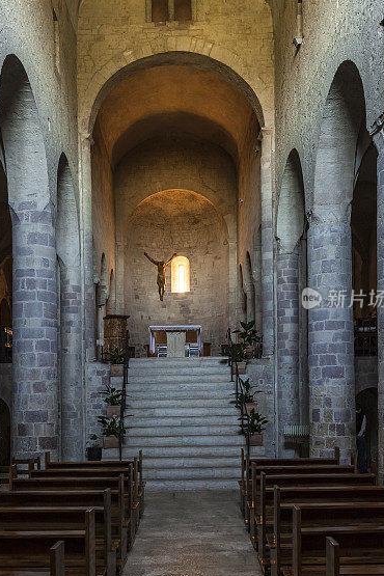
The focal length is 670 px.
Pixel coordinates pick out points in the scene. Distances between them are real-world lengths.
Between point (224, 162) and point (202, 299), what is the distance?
551 centimetres

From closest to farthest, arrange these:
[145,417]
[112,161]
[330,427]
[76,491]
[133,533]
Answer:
[76,491], [133,533], [330,427], [145,417], [112,161]

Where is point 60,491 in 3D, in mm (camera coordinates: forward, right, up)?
(5773, -1135, -1758)

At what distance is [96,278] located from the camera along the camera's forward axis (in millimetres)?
17055

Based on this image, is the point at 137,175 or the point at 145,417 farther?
the point at 137,175

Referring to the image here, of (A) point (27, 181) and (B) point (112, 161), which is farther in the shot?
(B) point (112, 161)

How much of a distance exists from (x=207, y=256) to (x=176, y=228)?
5.91ft

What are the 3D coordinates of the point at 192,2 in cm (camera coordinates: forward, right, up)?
(1586, 1, 669)

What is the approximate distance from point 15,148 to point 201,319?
654 inches

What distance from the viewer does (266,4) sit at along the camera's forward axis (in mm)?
15734

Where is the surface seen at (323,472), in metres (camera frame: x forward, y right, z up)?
(7.56, 1.48, -2.08)

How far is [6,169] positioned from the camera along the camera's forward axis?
11076 millimetres

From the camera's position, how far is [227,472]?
11.6 meters

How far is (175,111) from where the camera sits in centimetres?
2248

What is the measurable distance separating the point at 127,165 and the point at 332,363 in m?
16.0

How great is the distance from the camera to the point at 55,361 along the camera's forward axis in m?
11.2

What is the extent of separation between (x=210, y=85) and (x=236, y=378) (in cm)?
955

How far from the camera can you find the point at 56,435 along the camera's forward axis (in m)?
11.2

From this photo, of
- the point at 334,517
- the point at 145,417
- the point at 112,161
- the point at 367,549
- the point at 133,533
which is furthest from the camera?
the point at 112,161

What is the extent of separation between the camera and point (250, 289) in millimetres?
21028

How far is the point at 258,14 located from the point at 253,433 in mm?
9657

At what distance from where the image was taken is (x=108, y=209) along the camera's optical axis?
22355mm

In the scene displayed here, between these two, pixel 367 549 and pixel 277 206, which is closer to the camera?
pixel 367 549
